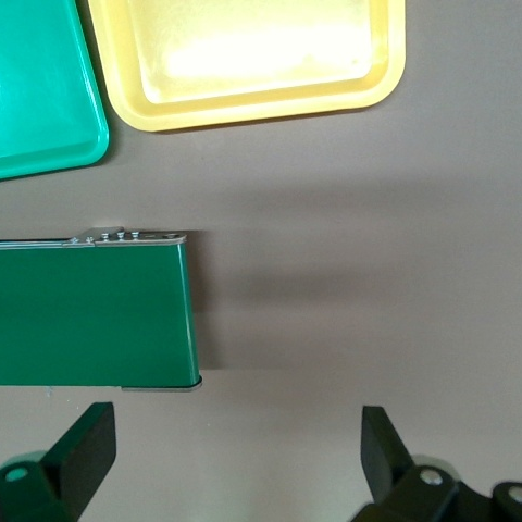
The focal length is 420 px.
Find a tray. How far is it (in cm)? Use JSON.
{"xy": [188, 62], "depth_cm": 39.4}
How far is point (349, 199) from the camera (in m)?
0.425
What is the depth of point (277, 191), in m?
0.428
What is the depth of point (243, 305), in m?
0.471
